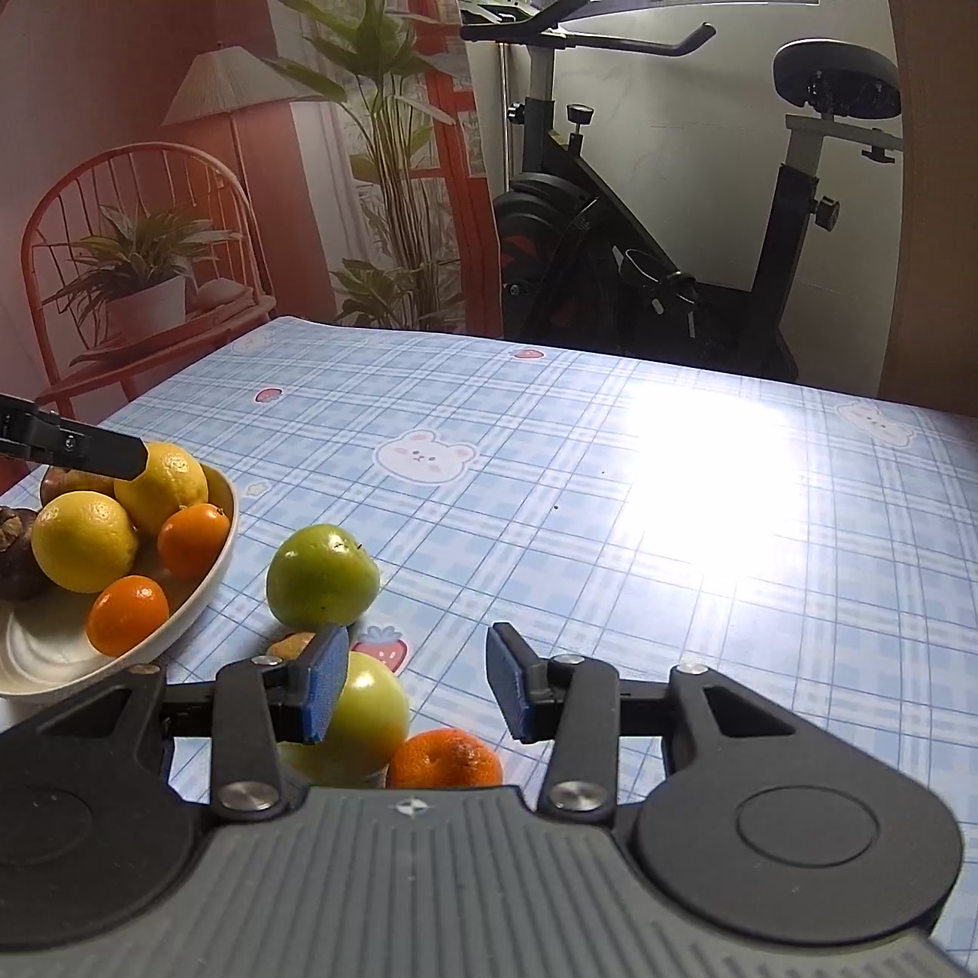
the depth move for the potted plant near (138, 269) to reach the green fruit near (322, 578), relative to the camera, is closer
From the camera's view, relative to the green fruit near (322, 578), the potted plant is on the left.
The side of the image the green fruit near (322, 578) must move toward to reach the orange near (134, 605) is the left.
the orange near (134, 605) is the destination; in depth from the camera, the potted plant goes closer
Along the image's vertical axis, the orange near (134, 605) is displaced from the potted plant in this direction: down.
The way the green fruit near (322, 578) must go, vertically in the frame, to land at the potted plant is up.
